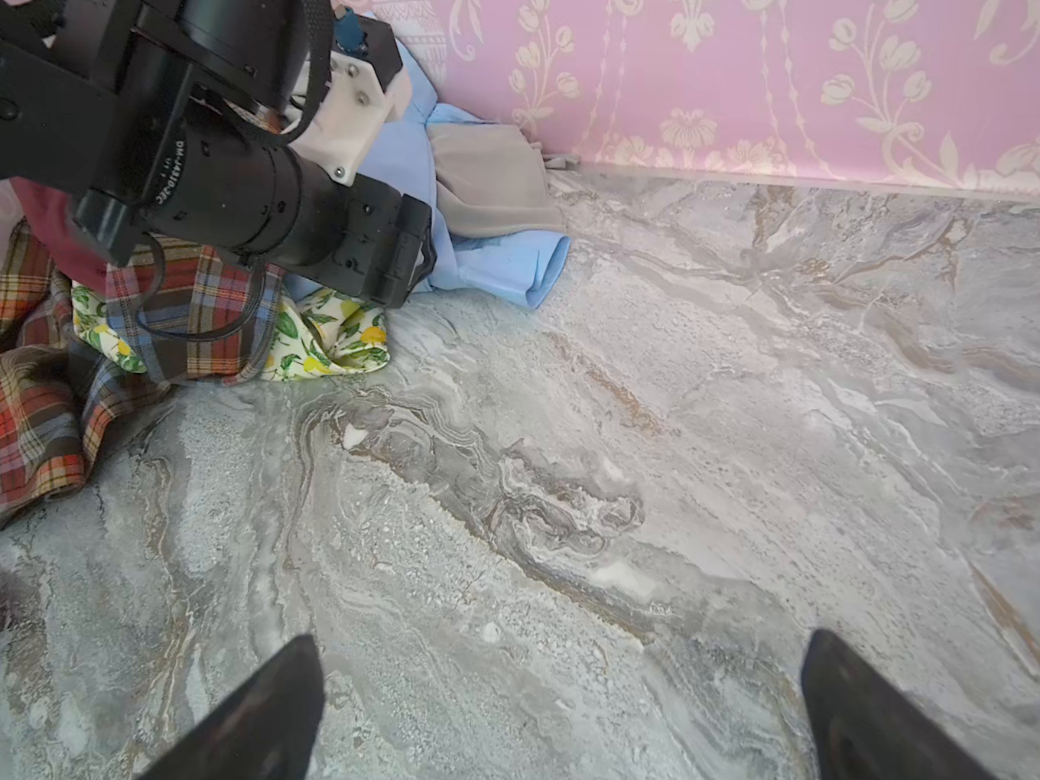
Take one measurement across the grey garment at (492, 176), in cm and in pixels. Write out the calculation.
Real size ≈ 10.3 cm
Opposite edges: (438, 184), (544, 169)
Size in pixels = √((544 − 438)² + (184 − 169)²) = 107 px
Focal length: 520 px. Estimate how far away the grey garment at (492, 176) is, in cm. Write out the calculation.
Depth = focal length × real size / size in pixels = 520 × 10.3 / 107 = 50.1 cm
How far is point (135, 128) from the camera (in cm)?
20.0
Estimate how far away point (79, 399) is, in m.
0.437
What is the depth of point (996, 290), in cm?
35.4
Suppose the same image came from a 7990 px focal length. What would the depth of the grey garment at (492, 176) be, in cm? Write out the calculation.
Depth = focal length × real size / size in pixels = 7990 × 10.3 / 107 = 769.1 cm
